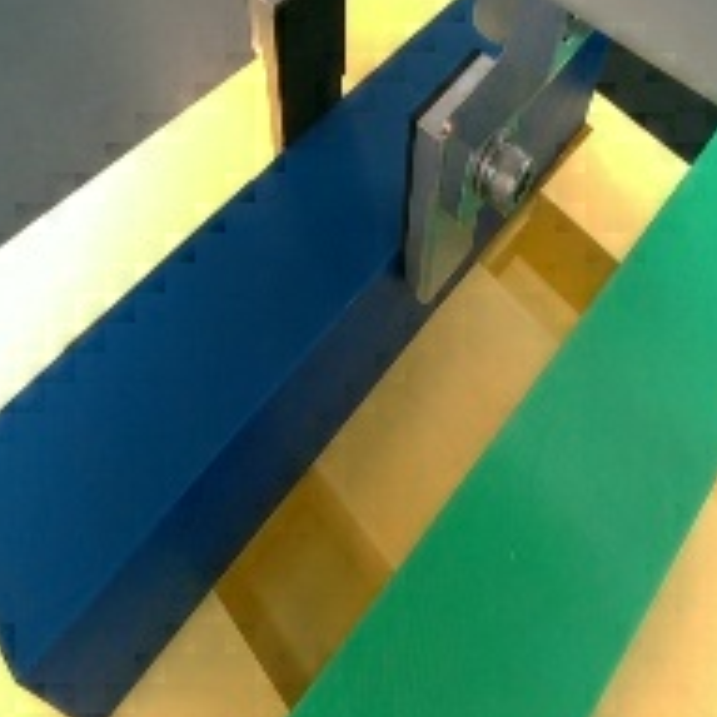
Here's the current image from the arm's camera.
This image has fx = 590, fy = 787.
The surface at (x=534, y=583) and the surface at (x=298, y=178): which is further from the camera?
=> The surface at (x=298, y=178).
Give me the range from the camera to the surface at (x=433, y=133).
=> 105 mm.
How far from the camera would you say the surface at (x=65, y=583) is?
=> 97 mm.
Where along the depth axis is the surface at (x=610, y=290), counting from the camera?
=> 143 mm.
